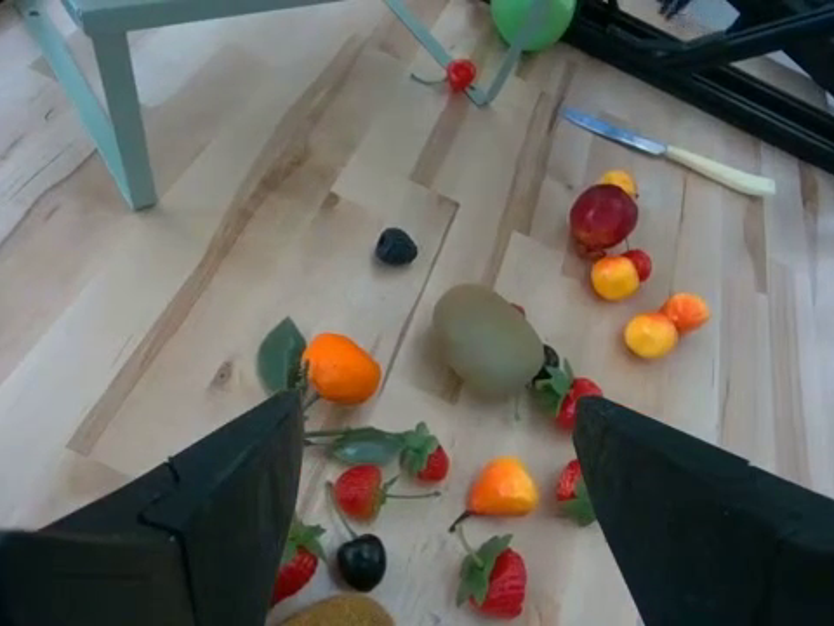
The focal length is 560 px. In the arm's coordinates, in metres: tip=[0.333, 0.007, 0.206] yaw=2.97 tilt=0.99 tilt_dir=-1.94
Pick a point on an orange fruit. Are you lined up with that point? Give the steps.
Orange fruit: pixel (344, 372)
Where the gripper would land, going straight down: (299, 581)
Error right in the image ≈ 0.011 m
Error up in the image ≈ 0.095 m
Image right, in the arm's axes = (cos(yaw), sin(yaw)) = (cos(2.97), sin(2.97)) = (-0.985, 0.171)
Image up, in the arm's axes = (-sin(yaw), cos(yaw)) = (-0.171, -0.985)
Move = error right * image right + error up * image up = 0.011 * (-0.985, 0.171) + 0.095 * (-0.171, -0.985) = (-0.027, -0.092) m
New position = tip + move = (0.333, 0.007) + (-0.027, -0.092) = (0.306, -0.085) m
Length of the move = sqrt((-0.027)^2 + (-0.092)^2) = 0.096 m
Lined up (within 0.02 m)? 0.096 >= 0.02, so no
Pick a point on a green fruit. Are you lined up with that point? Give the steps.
Green fruit: pixel (492, 345)
Where the gripper would land, going straight down: (299, 581)
Error right in the image ≈ 0.092 m
Error up in the image ≈ 0.123 m
Image right, in the arm's axes = (cos(yaw), sin(yaw)) = (cos(2.97), sin(2.97)) = (-0.985, 0.171)
Image up, in the arm's axes = (-sin(yaw), cos(yaw)) = (-0.171, -0.985)
Move = error right * image right + error up * image up = 0.092 * (-0.985, 0.171) + 0.123 * (-0.171, -0.985) = (-0.112, -0.105) m
New position = tip + move = (0.333, 0.007) + (-0.112, -0.105) = (0.221, -0.098) m
Length of the move = sqrt((-0.112)^2 + (-0.105)^2) = 0.154 m
Lined up (within 0.02 m)? 0.154 >= 0.02, so no
